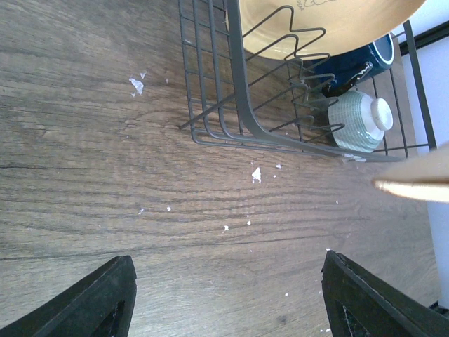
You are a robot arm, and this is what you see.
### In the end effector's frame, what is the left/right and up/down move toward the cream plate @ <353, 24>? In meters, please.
0.145 m to the right, 0.093 m up

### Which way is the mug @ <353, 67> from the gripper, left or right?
right

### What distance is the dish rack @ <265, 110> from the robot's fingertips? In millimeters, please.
around 291 mm

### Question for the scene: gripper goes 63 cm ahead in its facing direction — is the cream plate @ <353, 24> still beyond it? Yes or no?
no

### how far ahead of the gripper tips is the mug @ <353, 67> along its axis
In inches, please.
around 13.5 in

